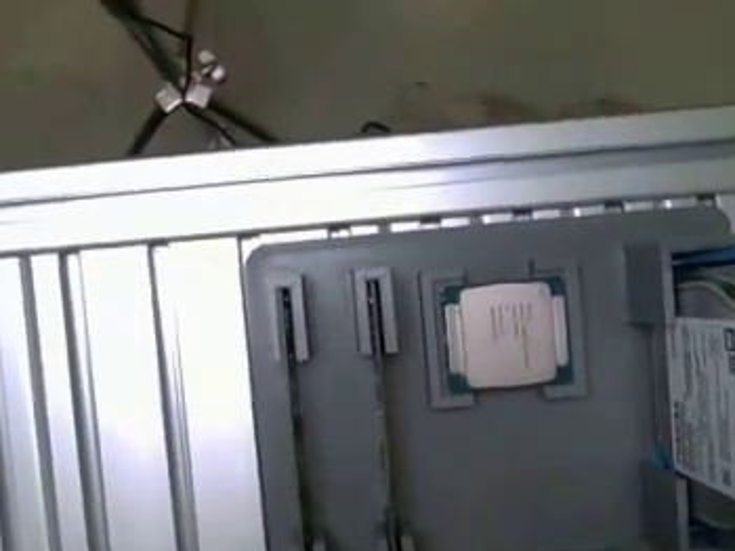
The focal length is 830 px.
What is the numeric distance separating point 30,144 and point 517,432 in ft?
3.410

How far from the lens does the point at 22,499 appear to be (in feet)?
1.139

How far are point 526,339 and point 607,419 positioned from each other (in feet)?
0.176

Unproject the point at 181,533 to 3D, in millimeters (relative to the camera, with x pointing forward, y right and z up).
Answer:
(353, -82, -114)

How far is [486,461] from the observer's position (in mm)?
352

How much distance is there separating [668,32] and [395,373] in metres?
1.082

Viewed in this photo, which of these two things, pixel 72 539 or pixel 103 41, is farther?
pixel 103 41

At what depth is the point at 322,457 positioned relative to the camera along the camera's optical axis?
0.347 metres

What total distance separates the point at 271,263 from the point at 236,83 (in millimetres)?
912

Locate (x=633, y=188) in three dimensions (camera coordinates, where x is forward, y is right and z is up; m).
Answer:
(0.370, 0.114, 0.037)

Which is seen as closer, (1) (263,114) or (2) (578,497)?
(2) (578,497)

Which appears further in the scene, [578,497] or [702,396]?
[578,497]

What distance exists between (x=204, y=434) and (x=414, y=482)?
9.3 cm

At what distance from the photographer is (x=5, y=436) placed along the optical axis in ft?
1.143

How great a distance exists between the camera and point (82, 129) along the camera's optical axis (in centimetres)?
120.0

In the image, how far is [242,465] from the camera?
35.3 cm

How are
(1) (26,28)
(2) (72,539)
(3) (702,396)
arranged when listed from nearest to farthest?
(3) (702,396) < (2) (72,539) < (1) (26,28)

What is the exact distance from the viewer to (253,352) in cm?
35.3

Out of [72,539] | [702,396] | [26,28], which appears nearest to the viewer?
[702,396]

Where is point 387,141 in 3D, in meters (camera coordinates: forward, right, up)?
(0.364, 0.008, 0.057)

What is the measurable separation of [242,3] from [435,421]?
3.274 feet

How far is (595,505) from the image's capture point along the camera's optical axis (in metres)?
0.356

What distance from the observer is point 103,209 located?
0.355 meters
